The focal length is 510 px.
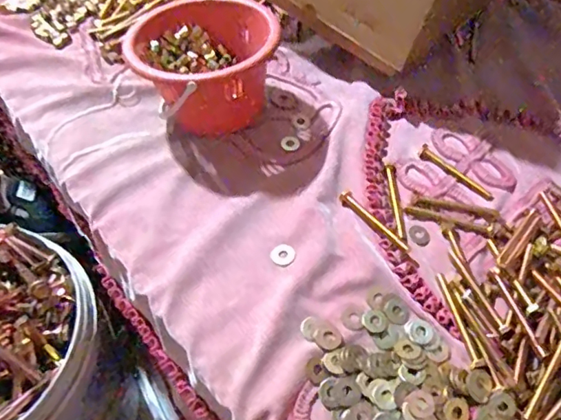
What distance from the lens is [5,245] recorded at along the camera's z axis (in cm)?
65.5

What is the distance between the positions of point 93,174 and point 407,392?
42.6 centimetres

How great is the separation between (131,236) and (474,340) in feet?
1.239

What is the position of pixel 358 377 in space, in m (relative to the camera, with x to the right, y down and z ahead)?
(0.074, 0.157, 0.472)

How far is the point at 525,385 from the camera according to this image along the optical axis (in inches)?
17.93

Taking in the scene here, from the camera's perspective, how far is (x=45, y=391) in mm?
578

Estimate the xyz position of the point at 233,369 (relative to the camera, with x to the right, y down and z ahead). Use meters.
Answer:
(-0.042, 0.147, 0.477)

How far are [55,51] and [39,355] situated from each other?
0.408 meters

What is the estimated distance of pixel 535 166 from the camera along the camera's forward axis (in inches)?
24.38

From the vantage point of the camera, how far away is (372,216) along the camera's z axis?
0.574 m

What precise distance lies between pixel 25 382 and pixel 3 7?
54.6cm

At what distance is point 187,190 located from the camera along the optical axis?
602 millimetres

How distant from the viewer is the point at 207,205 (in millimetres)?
590

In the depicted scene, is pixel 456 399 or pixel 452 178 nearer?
pixel 456 399

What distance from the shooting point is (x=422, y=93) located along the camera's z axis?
670mm

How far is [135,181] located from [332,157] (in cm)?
23.4

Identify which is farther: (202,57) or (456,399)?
(202,57)

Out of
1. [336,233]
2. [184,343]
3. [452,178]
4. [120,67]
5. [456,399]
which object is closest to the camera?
[456,399]

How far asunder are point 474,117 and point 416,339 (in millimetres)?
342

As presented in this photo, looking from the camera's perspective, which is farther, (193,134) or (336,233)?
(193,134)

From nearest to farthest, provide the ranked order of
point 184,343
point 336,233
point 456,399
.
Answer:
point 456,399, point 184,343, point 336,233

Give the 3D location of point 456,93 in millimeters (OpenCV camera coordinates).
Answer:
(245, -162, 681)

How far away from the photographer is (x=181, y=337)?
0.504 metres
